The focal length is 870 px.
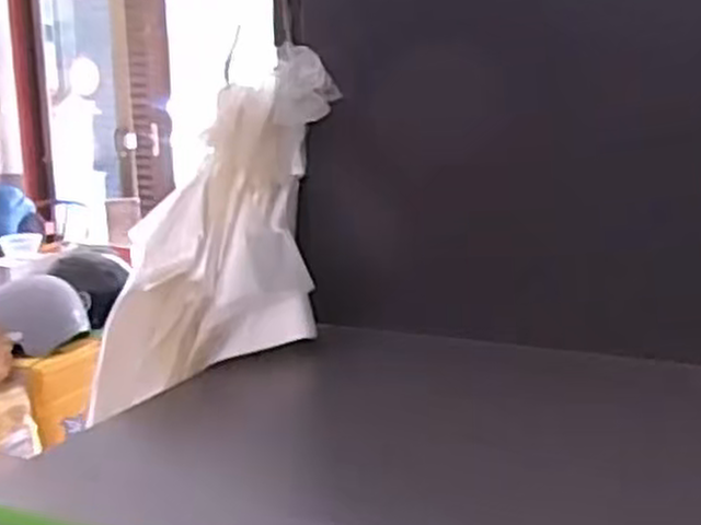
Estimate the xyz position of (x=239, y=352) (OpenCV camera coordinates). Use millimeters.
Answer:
(-54, 43, 416)

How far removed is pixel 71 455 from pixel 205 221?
144 mm

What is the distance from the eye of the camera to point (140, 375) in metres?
0.412

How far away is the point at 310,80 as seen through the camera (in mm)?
453

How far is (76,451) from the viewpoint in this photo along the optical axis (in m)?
0.331

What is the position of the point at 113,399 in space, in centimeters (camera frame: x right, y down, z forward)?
(-11.3, 6.5, 41.1)

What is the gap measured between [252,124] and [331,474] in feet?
0.609

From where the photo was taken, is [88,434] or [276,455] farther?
[276,455]

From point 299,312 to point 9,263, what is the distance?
95.00 inches

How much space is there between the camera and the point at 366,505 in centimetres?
44.0

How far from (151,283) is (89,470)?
100mm

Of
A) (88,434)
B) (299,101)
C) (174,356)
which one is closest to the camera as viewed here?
(88,434)

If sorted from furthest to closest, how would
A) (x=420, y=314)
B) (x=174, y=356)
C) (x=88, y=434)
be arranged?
(x=420, y=314) > (x=174, y=356) > (x=88, y=434)

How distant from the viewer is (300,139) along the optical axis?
472mm

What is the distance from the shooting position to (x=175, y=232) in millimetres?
422

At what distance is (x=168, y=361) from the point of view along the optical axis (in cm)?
40.5

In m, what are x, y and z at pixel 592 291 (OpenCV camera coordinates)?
(0.166, 0.020, 0.599)

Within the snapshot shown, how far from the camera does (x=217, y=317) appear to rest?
1.331ft

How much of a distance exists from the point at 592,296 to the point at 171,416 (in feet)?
1.078

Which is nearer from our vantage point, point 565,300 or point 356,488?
point 356,488

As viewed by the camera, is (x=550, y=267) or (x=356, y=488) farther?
(x=550, y=267)

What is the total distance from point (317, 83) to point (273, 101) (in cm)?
2.5

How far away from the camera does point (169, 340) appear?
0.404 m
